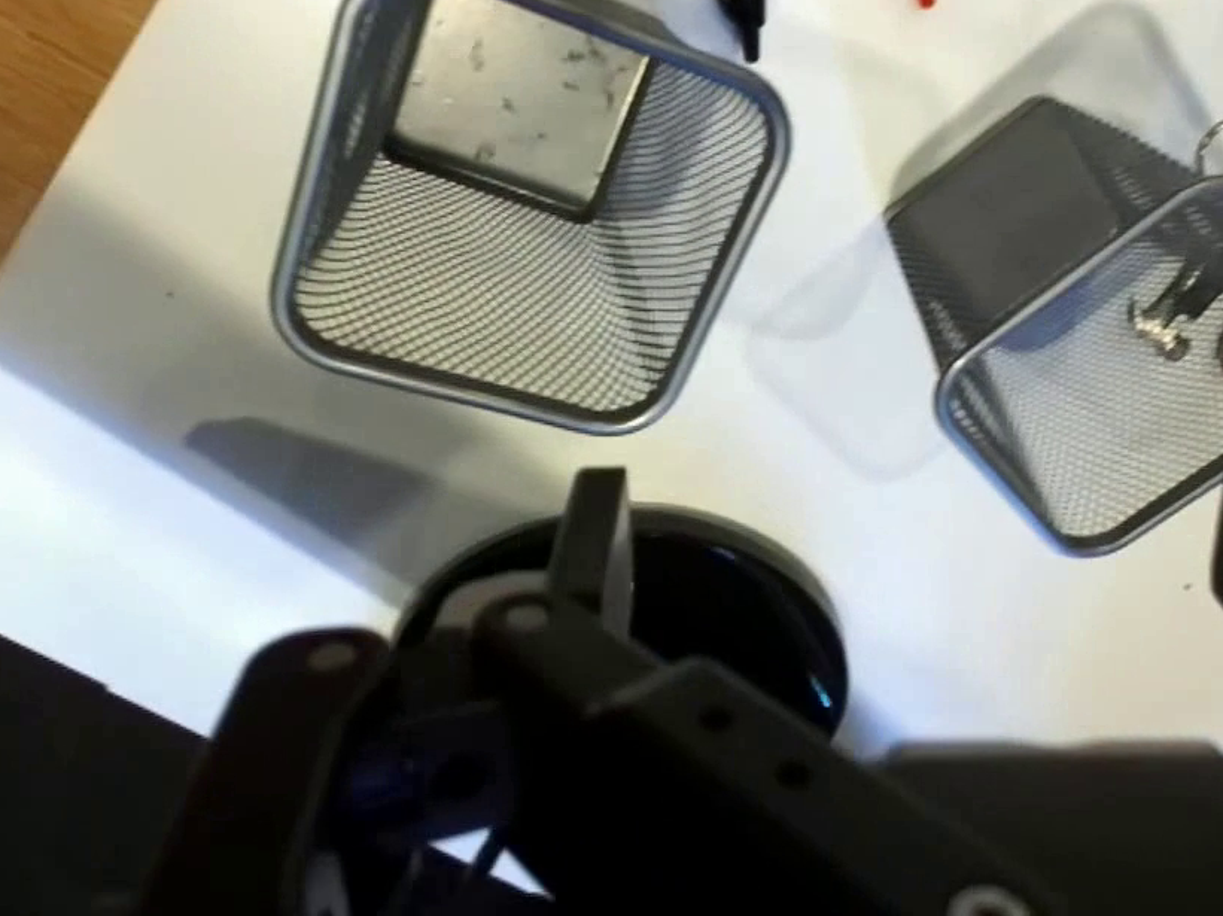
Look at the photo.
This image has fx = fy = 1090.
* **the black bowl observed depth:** 17.3 in.
